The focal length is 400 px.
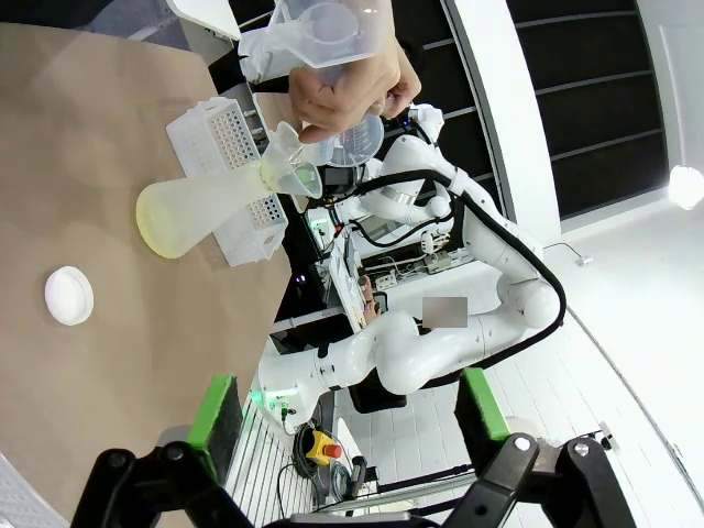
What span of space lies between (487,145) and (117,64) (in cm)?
462.6

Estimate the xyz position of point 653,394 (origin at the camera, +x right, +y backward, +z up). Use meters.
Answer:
(2.373, -2.351, -0.962)

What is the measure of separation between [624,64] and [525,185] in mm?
2193

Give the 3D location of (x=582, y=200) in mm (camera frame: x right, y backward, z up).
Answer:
(3011, -4499, 912)

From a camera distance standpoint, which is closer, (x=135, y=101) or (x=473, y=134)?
(x=135, y=101)

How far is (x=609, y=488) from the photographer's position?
0.247ft

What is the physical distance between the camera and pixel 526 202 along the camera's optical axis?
174.80 inches

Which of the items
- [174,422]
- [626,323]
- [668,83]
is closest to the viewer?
[174,422]

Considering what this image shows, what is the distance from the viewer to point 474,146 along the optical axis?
14.708 feet

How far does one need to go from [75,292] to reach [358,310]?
2030 mm

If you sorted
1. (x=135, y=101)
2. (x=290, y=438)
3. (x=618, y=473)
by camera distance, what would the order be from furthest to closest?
(x=618, y=473) > (x=290, y=438) > (x=135, y=101)

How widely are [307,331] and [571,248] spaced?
3407mm

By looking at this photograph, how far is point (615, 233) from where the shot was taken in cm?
414.2

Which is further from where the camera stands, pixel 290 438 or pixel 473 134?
pixel 473 134

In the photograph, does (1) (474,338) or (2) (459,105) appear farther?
(2) (459,105)

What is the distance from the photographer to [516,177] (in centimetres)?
431.3

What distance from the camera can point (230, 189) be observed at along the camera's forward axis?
0.449 m

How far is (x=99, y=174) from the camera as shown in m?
0.392

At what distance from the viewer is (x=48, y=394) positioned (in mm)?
249

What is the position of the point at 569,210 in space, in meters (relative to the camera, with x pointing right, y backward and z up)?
(2.827, -4.562, 0.780)

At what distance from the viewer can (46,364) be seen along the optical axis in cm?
25.7

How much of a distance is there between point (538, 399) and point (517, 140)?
112.65 inches

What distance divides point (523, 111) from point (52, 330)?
184.65 inches
